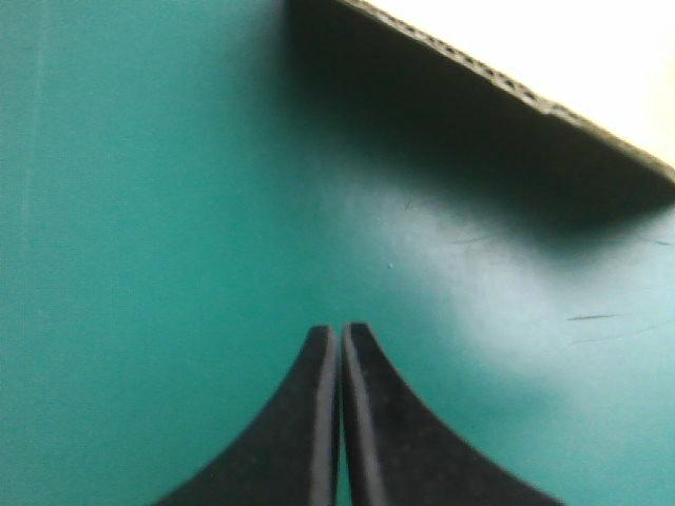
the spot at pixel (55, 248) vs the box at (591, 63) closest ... box at (591, 63)
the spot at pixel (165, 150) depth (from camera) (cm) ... 20.0
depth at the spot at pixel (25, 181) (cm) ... 20.9
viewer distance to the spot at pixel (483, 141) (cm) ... 17.9
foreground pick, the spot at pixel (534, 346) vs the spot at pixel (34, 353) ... spot at pixel (534, 346)
